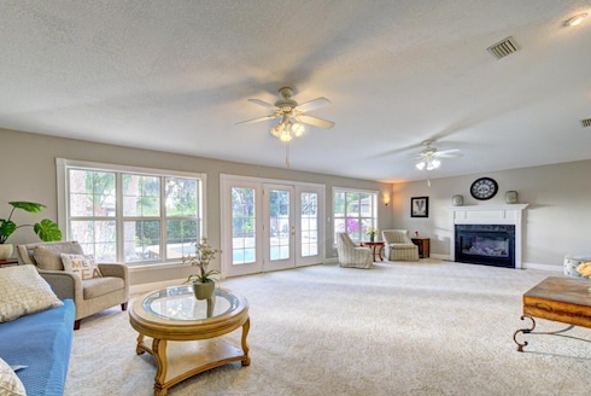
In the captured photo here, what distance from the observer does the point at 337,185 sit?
7.55m

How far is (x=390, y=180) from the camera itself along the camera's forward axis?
852 cm

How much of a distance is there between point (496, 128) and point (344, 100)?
241cm

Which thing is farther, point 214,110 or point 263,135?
point 263,135

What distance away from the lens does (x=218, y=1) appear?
5.29 feet

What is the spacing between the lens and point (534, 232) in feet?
21.5

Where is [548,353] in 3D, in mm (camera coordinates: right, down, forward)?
(2114, 1308, 2441)

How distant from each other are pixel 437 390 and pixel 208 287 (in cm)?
180

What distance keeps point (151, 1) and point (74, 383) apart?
97.6 inches

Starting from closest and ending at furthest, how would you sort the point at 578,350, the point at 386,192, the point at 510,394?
1. the point at 510,394
2. the point at 578,350
3. the point at 386,192

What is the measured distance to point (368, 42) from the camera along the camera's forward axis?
2.00 metres

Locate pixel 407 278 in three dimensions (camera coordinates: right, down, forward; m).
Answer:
(2.07, 1.51, 5.44)

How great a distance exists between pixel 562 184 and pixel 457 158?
244 centimetres

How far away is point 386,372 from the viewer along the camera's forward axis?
2.12 metres

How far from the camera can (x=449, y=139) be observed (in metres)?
4.46

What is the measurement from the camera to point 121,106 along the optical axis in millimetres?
2946

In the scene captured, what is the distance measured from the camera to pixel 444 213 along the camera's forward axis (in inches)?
314

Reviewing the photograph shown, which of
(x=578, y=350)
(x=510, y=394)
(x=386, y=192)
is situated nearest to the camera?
(x=510, y=394)

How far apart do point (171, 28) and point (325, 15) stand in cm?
91

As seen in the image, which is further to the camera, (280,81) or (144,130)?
(144,130)

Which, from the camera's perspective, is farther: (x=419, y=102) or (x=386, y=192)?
(x=386, y=192)

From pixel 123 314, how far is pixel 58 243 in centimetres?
119

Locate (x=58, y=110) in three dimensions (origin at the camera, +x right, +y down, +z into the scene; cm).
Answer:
(-243, -88, 299)
